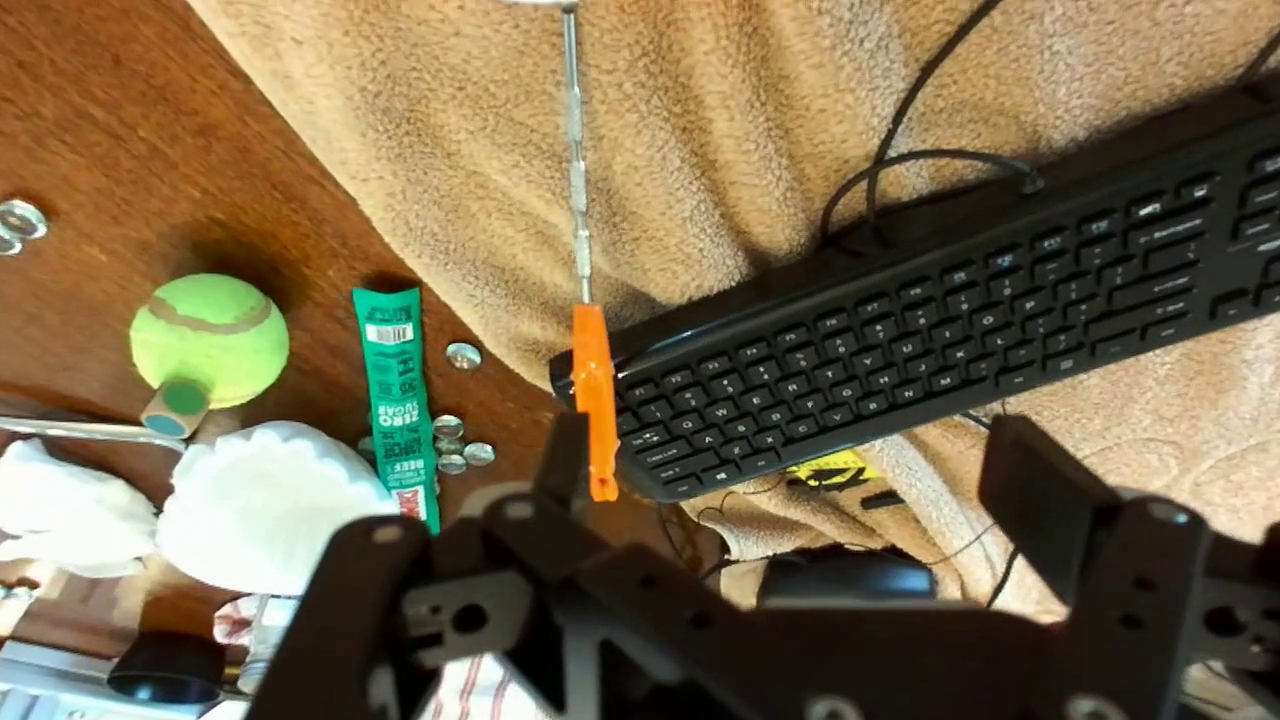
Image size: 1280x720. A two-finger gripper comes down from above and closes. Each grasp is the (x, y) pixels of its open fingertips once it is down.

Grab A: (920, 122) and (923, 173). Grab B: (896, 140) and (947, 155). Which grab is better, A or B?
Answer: A

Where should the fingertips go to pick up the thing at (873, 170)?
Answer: [[910, 117], [910, 176]]

